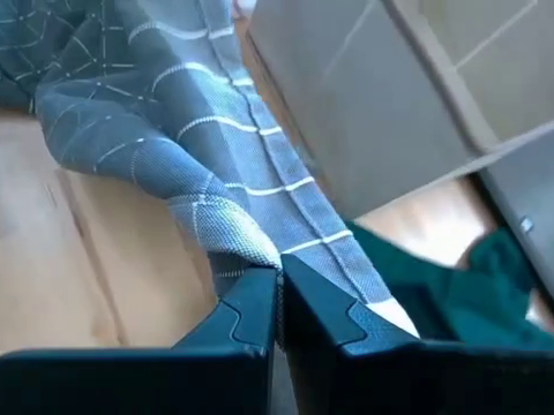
Query: How far does the camera sit from the surface at (36, 59)? Reply in plain English.
Result: From the look of it, the surface at (36, 59) is 33.2 centimeters from the camera.
Query: Which of the surface at (51, 221) and the surface at (425, 329) is the camera farther from? Reply in plain English.
Result: Of the surface at (51, 221) and the surface at (425, 329), the camera is farther from the surface at (425, 329).
Query: Please report the distance between the lens and the surface at (508, 289). Reply in plain English.
Result: Relative to the camera, the surface at (508, 289) sits at a depth of 48.9 centimeters.
Query: What's the distance to the surface at (538, 331) from the camera position? Reply in plain English.
Result: The depth at the surface at (538, 331) is 45.4 centimeters.
Query: Work out how far the surface at (517, 205) is from the camera's viewpoint. Reply in plain English.
Result: The camera sees the surface at (517, 205) at a depth of 55.6 centimeters.
